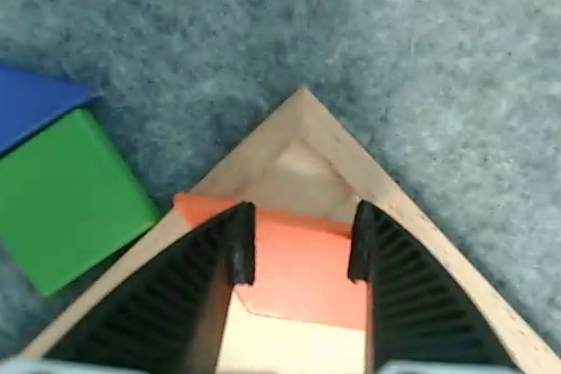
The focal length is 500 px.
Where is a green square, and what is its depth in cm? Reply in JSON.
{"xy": [63, 199], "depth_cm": 12.8}
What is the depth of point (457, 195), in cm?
14.1
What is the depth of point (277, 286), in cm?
12.5
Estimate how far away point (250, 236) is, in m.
0.12
